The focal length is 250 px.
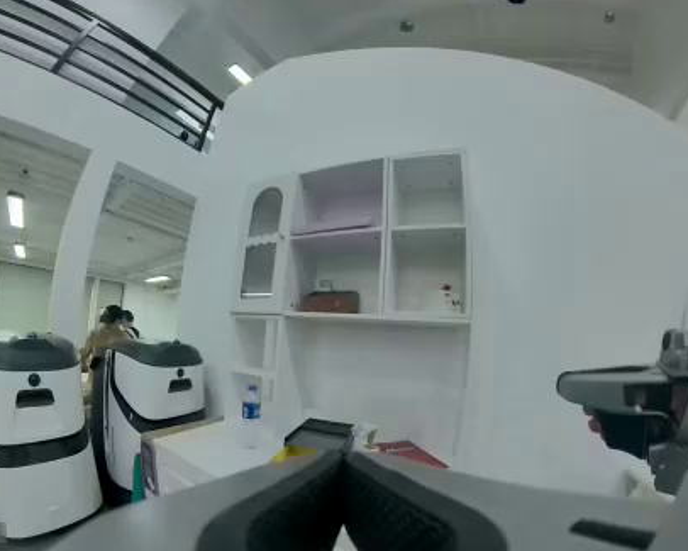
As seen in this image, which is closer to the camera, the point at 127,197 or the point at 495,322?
the point at 495,322

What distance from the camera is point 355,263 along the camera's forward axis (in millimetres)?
1212

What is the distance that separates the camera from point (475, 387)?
0.871 m

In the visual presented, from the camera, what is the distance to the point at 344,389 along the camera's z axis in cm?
109.6

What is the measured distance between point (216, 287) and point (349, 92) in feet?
5.477

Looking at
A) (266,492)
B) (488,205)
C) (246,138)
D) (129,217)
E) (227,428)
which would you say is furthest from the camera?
(129,217)

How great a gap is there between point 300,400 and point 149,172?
7.158ft

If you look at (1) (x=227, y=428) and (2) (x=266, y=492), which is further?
(1) (x=227, y=428)

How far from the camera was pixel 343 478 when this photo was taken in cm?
8.4

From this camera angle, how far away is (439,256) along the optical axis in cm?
105.9

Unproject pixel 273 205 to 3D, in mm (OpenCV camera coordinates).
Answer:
(-321, -326, 1167)

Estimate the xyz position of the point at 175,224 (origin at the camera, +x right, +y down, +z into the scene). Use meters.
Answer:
(-2.147, -0.725, 2.980)

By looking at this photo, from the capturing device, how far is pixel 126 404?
982 mm

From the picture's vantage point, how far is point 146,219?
2.789 m

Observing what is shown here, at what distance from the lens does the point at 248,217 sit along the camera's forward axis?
1.211 m

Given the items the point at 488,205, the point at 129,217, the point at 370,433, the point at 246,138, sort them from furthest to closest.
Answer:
the point at 129,217 → the point at 246,138 → the point at 488,205 → the point at 370,433

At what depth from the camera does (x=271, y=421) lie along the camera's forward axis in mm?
886

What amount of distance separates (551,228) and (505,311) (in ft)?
1.354

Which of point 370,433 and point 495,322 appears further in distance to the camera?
point 495,322

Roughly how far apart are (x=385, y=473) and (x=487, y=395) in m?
1.017

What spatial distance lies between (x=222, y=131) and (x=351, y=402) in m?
2.771

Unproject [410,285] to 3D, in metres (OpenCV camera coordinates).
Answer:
(0.287, 0.039, 1.078)

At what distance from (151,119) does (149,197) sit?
0.825 meters
